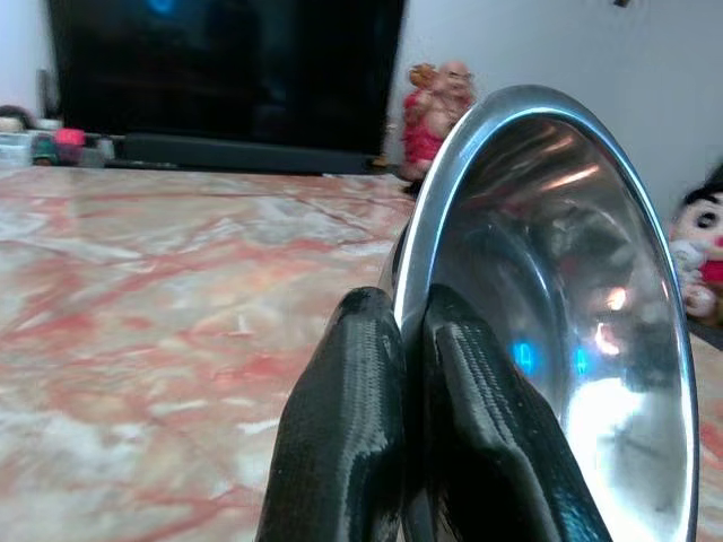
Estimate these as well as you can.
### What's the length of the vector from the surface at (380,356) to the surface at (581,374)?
15.8 centimetres

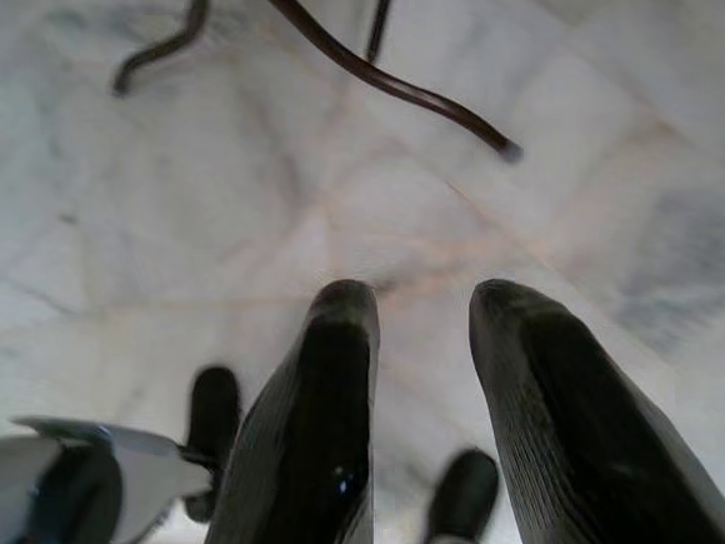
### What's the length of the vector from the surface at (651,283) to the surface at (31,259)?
92.0 centimetres

